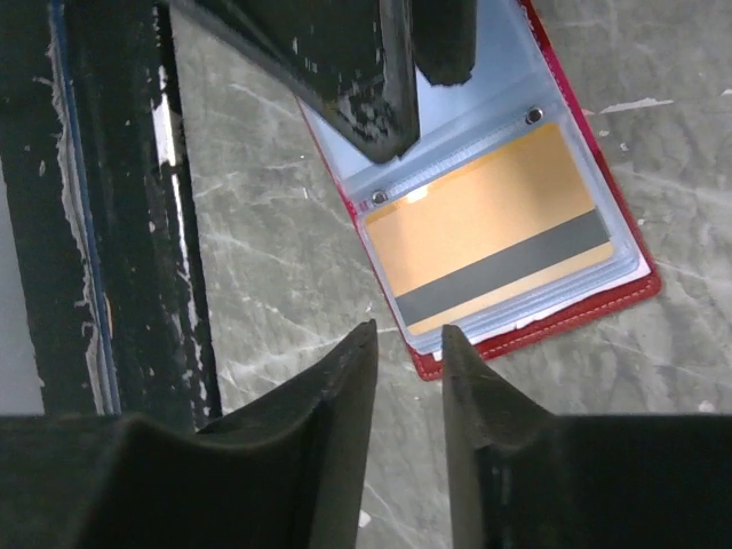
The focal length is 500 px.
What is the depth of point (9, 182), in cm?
27.8
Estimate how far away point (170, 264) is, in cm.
25.5
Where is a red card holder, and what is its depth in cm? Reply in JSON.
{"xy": [637, 291], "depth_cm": 18.4}
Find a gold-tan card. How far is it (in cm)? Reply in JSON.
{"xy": [496, 229], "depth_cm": 19.0}
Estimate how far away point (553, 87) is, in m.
0.183
